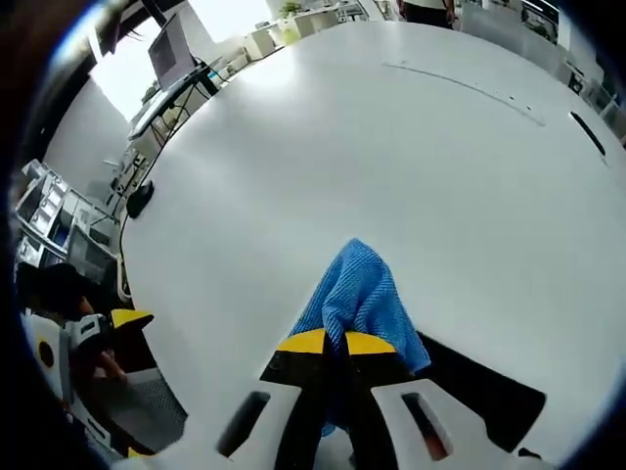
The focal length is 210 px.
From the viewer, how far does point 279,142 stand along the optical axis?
234mm

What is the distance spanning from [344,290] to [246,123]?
307 mm

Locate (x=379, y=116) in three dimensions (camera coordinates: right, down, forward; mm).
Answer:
(66, -147, 211)

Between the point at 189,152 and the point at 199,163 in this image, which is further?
the point at 189,152

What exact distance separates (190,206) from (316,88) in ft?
0.884

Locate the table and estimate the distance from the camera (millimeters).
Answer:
(391, 147), 187 millimeters

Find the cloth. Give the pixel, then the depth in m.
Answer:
(357,294), 0.114 m

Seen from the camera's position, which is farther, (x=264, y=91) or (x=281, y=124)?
(x=264, y=91)

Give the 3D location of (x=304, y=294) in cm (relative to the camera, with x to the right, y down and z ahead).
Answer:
(-1.5, 4.3, 15.4)

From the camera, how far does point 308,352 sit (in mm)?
80

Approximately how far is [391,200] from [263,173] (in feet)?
0.467

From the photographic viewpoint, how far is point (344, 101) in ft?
0.787

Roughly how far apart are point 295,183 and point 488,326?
0.696 feet

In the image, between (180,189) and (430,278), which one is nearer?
(430,278)

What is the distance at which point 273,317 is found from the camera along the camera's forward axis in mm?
153

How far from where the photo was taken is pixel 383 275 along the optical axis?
0.386 feet

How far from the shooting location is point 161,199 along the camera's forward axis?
0.938ft

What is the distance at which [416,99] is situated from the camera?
0.694 ft

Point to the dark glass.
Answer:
[479,392]

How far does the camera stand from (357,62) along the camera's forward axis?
0.298 metres
